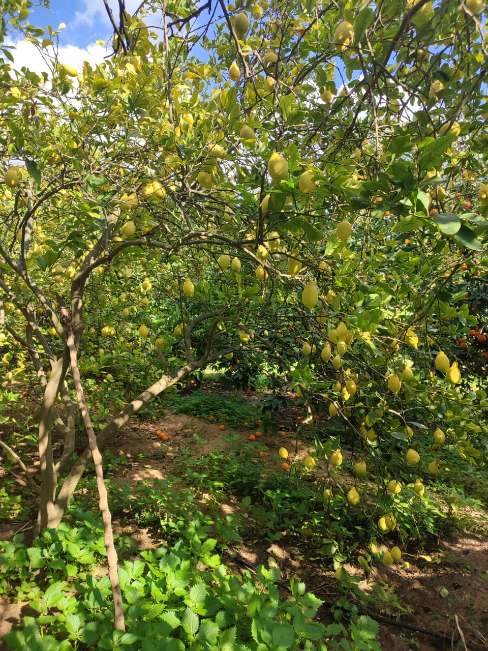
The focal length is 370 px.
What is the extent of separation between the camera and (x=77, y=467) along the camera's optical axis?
219cm

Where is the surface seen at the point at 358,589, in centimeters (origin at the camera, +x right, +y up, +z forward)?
(68, -158, 220)

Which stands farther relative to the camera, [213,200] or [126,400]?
[126,400]

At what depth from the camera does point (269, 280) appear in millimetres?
2084

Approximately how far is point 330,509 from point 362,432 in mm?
1318

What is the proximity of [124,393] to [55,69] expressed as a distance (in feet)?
10.1

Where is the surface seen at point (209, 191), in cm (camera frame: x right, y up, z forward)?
(-16, 64, 177)

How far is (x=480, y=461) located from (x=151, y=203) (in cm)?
187

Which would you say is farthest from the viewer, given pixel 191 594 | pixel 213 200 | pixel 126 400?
pixel 126 400

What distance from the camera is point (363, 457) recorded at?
1.89 meters

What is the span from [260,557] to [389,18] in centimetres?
313

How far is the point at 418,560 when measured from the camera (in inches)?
110

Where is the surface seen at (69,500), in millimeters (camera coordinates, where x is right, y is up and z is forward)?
(-1063, -1066, 2246)

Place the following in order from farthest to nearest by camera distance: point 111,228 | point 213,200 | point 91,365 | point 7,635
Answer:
point 91,365 → point 111,228 → point 213,200 → point 7,635

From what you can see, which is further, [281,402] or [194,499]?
[281,402]

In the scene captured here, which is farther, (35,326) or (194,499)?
(194,499)

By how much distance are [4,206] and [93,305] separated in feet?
5.67

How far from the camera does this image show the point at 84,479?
9.91ft

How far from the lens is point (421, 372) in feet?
5.80

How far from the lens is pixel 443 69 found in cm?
146

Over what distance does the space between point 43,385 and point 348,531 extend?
253cm

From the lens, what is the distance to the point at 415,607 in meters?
2.35

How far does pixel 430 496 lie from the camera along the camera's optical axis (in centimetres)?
353
